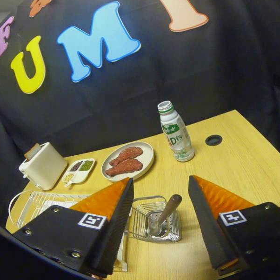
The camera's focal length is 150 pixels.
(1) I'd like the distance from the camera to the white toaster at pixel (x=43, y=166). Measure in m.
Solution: 0.470 m.
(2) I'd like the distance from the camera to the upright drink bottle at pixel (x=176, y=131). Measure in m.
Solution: 0.355 m.
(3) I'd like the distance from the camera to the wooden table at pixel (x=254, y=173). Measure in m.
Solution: 0.268 m.
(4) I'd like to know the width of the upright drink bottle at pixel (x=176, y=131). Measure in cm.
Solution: 5.6 cm.
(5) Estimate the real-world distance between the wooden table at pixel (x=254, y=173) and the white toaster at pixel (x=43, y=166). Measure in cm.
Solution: 73.8 cm.
